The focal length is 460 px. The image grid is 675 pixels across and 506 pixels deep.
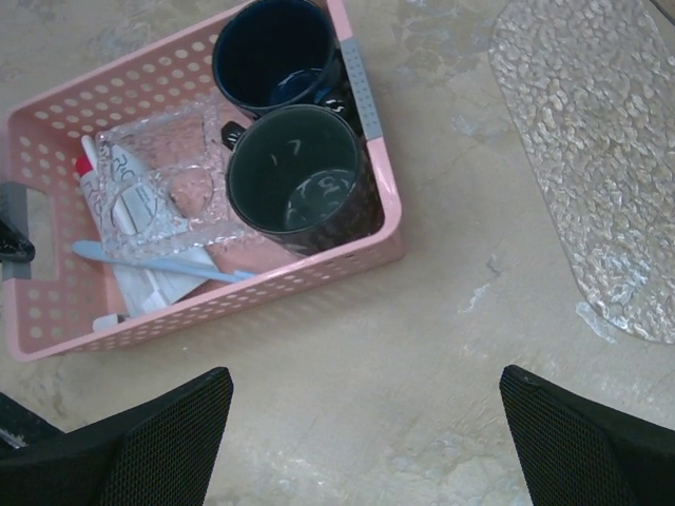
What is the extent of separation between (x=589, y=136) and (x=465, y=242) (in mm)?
118

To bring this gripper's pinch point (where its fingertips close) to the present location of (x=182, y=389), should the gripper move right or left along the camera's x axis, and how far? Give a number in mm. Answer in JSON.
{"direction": "left", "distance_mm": 47}

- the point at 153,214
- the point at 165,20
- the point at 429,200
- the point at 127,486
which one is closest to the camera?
the point at 127,486

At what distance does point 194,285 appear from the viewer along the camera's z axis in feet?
1.255

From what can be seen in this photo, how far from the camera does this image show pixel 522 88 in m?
0.344

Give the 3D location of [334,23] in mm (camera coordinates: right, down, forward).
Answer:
(-1, -160, 321)

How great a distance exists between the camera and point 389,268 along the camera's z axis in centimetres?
34.7

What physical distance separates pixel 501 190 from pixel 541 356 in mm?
123

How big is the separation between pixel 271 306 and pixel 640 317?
0.871ft

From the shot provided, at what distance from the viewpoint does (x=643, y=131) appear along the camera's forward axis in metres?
0.307

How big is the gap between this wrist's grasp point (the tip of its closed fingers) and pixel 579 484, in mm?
71

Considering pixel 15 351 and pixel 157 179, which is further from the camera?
pixel 157 179

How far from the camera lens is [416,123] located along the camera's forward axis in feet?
1.205

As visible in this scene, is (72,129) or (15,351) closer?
(15,351)

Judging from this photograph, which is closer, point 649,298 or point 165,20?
point 649,298

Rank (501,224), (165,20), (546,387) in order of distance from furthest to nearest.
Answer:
(165,20) > (501,224) > (546,387)

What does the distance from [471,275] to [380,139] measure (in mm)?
119

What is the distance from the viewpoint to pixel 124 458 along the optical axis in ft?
0.275

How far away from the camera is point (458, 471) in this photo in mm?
298

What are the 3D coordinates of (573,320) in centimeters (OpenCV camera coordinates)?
(15.9, 4.6, 29.5)

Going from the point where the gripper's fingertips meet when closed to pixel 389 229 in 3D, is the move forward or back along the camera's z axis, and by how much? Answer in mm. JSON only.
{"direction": "forward", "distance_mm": 125}

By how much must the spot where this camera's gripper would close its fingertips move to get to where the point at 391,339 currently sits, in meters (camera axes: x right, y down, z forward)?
(0.031, 0.026, 0.188)

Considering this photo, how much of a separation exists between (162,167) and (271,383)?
211 mm

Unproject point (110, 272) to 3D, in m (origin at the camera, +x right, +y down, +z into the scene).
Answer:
(-0.201, 0.018, 0.421)

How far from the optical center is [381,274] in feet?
1.141

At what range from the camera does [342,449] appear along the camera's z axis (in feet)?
1.073

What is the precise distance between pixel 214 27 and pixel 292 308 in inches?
8.78
